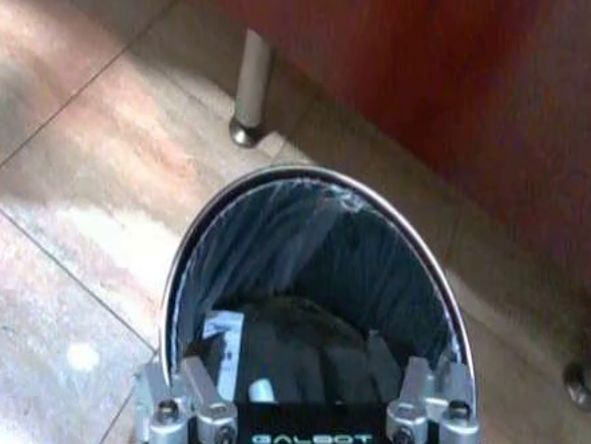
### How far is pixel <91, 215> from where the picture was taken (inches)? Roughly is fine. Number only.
23

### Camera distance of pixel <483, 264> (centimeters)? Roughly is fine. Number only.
74

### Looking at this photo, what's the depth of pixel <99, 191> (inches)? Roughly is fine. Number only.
24

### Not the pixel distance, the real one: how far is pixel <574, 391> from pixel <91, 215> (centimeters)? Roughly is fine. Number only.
73

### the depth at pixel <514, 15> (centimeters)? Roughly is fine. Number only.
40

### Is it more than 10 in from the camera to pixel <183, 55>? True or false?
True

